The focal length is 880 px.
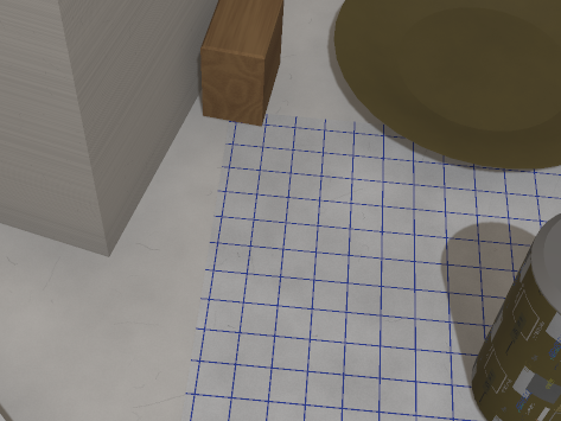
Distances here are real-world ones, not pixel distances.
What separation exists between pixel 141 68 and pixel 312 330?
16.8cm

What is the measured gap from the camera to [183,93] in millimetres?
545

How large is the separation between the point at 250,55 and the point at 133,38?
9.4 centimetres

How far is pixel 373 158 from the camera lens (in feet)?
1.809

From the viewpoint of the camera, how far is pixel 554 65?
60.4 cm

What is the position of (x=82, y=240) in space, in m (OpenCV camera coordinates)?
(-0.112, 0.017, 0.493)

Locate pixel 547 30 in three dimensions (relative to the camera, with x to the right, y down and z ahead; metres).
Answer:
(0.190, -0.128, 0.625)

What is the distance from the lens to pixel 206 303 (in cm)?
48.3

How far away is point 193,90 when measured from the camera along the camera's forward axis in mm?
565

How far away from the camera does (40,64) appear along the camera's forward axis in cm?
38.5

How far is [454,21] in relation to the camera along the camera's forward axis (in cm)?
62.7

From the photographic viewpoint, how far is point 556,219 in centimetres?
37.6

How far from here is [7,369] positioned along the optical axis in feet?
1.489

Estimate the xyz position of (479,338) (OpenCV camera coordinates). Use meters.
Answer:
(0.109, 0.070, 0.477)
